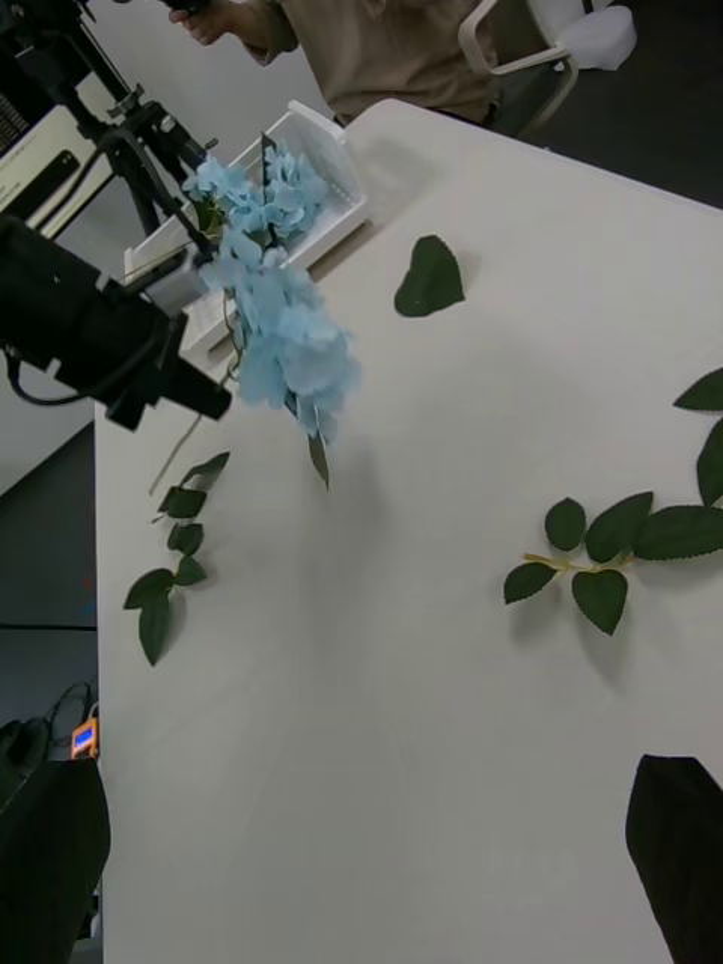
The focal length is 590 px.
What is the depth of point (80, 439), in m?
2.942
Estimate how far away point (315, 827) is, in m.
0.398
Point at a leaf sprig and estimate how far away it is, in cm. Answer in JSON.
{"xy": [154, 597], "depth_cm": 61.8}
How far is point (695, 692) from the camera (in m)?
0.322
